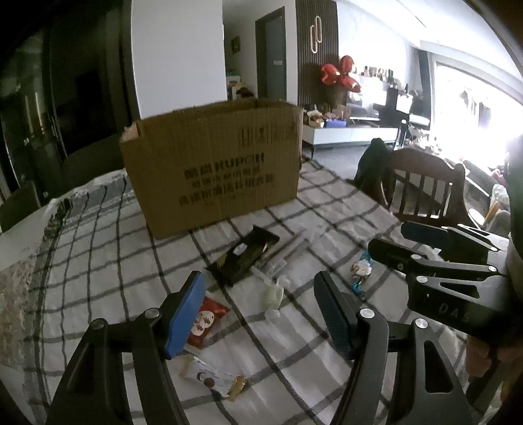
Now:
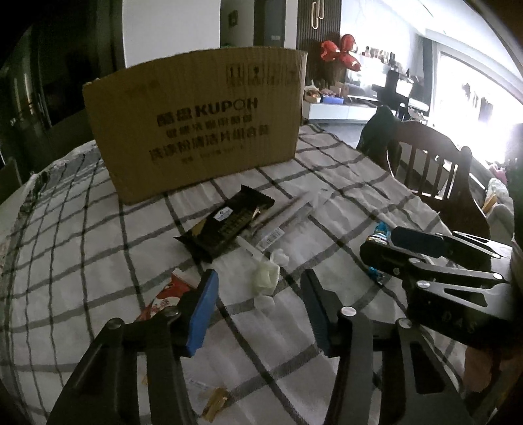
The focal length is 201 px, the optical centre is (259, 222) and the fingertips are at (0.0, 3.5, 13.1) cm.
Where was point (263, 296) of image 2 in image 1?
[271, 309]
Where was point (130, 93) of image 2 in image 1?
[162, 152]
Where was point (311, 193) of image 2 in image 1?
[308, 230]
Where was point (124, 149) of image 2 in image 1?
[157, 196]
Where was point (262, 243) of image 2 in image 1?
[270, 271]
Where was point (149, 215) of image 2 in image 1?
[178, 248]
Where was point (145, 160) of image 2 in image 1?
[175, 204]
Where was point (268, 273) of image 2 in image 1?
[275, 293]
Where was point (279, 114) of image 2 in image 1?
[281, 164]
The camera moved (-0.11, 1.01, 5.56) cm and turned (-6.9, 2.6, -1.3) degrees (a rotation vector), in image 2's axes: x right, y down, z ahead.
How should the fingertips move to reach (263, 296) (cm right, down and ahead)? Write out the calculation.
Same point in image 1: (271, 309)
Lens distortion: too large to triangulate
Depth ≈ 13.6 cm
Right of the camera ≈ 0.3 cm
Down from the camera ≈ 5.2 cm
From the fingertips = (right, down, depth) - fingertips = (0.3, 5.2, 13.6) - (0.0, 3.5, 13.1) = (0.3, 1.7, 0.5) cm
Is that point where the fingertips would close? no
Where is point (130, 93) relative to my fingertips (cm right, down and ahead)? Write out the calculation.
Same point in image 1: (162, 152)
Lens distortion: too large to triangulate
Depth ≈ 12.0 cm
Right of the camera ≈ -11.1 cm
Down from the camera ≈ -11.1 cm
From the fingertips = (right, down, depth) - fingertips = (-11.1, -11.1, 12.0) - (0.0, 3.5, 13.1) = (-11.1, -14.6, -1.1) cm
Is that point where the fingertips would close? no
